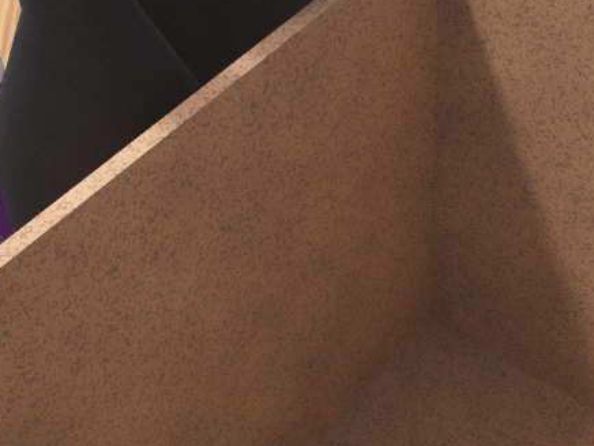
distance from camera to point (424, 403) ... 591 millimetres.
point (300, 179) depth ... 472 millimetres.
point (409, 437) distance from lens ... 578 millimetres.
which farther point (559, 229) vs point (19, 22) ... Point (559, 229).
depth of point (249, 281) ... 473 millimetres.
